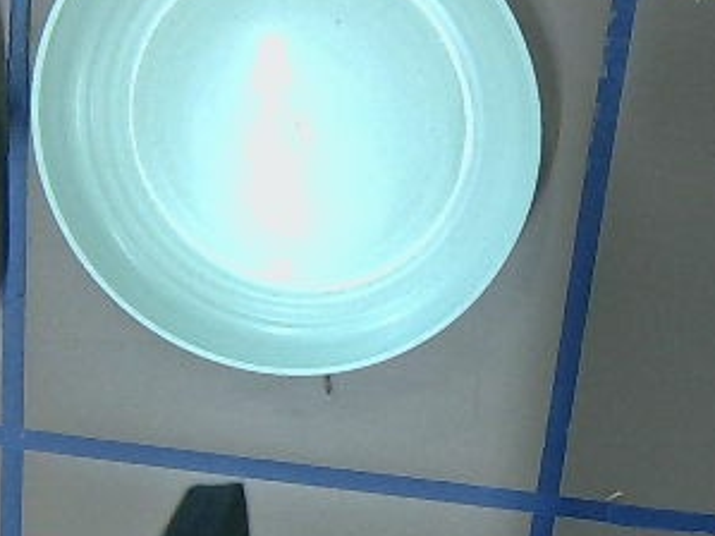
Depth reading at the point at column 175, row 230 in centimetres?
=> 46.8
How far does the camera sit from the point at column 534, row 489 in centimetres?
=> 49.1
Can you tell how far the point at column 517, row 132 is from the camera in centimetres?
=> 42.8
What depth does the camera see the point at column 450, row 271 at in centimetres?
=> 44.9
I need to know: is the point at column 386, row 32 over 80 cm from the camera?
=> no
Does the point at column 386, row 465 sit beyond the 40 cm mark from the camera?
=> yes
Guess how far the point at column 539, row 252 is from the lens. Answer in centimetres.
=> 45.9
